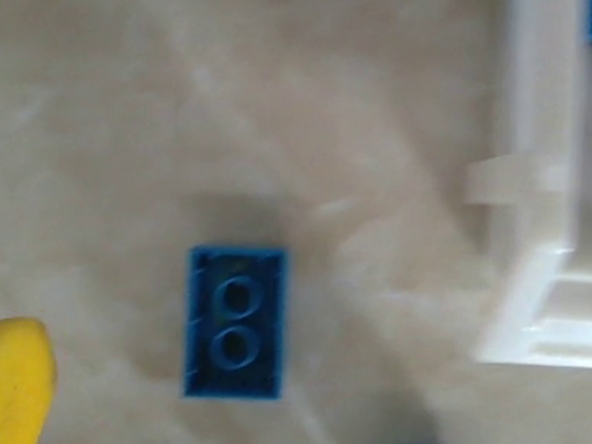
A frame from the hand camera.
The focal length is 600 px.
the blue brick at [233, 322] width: 3.1 cm.
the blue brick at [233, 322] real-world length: 4.8 cm.
